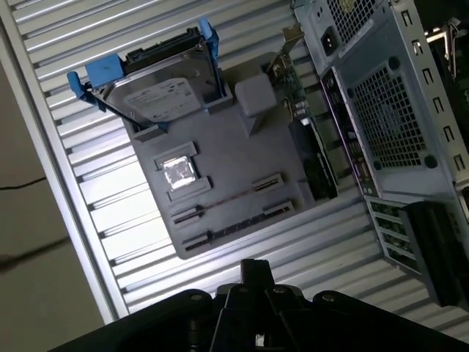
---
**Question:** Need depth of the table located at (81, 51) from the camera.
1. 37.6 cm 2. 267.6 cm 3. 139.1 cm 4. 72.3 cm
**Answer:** 1

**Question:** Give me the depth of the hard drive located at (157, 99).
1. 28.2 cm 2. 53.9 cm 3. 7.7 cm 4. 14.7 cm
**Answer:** 1

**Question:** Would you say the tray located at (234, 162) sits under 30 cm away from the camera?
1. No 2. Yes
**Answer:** 1

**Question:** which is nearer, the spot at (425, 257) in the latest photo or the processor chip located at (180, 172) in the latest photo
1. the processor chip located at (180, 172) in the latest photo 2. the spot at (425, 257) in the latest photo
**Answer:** 2

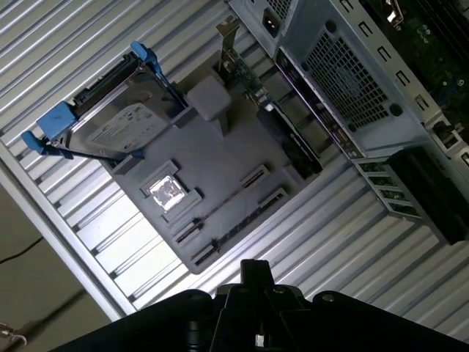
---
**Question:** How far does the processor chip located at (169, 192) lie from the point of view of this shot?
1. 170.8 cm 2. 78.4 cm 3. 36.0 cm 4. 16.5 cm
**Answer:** 3

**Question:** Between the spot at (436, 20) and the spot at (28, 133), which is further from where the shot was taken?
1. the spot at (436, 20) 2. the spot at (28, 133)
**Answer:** 1

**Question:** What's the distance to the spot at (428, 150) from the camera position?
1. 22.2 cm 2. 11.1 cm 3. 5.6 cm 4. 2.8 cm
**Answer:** 1

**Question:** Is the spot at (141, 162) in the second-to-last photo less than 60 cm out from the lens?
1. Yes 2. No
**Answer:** 1

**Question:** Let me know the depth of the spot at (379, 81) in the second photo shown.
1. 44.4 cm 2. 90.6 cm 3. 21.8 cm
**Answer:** 3

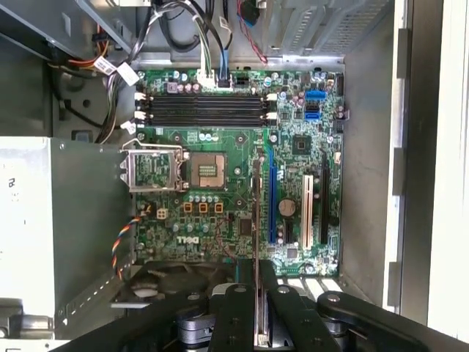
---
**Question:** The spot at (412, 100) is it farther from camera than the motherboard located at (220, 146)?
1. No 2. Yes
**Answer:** 1

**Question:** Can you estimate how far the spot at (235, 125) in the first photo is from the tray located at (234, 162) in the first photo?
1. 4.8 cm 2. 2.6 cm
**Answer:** 1

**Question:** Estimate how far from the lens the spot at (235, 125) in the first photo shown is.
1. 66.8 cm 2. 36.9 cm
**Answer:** 2

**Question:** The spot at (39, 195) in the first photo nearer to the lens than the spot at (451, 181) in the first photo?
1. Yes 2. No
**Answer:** 2

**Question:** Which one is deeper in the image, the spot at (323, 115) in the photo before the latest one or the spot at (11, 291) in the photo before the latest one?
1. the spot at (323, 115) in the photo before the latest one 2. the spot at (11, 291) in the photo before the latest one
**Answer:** 2

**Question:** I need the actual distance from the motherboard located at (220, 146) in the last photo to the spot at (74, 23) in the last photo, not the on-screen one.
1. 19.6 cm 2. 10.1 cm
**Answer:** 1

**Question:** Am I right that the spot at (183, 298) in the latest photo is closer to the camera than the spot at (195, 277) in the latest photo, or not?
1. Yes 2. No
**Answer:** 1

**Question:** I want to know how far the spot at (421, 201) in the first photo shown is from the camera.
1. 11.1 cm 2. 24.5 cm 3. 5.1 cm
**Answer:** 2

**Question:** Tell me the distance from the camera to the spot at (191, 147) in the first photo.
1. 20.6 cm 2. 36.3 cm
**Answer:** 2

